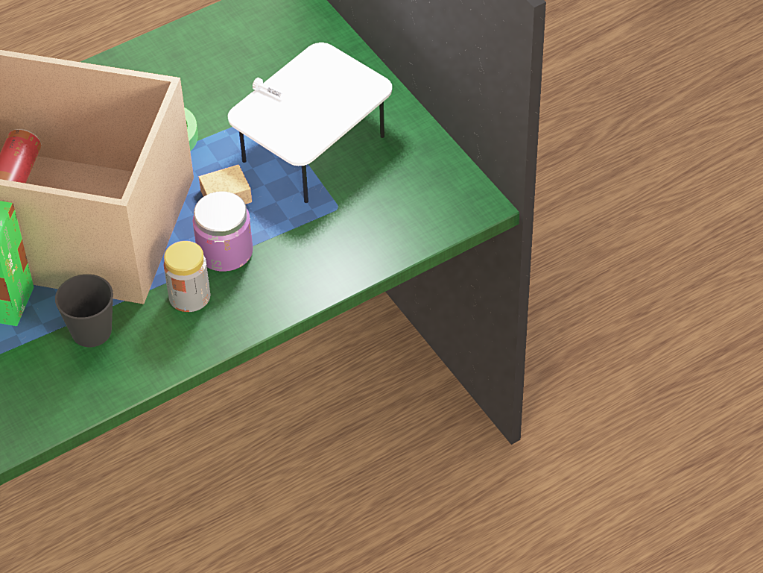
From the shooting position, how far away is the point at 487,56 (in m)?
2.935

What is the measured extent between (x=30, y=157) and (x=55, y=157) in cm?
11.7

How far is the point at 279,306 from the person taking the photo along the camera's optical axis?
2.972 m

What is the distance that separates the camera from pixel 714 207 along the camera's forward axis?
12.780 feet

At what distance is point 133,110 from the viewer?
303.1 centimetres

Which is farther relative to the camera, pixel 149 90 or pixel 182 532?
pixel 182 532

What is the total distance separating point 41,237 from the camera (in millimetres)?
2912

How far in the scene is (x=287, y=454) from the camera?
11.637 feet

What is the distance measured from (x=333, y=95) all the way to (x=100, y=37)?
1.272 metres

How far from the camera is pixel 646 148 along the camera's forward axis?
13.113 feet

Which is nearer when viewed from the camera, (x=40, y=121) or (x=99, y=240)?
(x=99, y=240)

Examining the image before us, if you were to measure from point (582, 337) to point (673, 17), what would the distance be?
0.888 m

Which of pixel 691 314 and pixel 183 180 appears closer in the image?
pixel 183 180

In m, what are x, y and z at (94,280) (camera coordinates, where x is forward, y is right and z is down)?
(2.913, -0.419, -0.009)

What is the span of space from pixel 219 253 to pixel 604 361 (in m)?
0.965

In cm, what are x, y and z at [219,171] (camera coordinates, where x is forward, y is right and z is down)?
(310.1, -25.2, -17.9)

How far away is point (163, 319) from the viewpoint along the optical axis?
2960mm
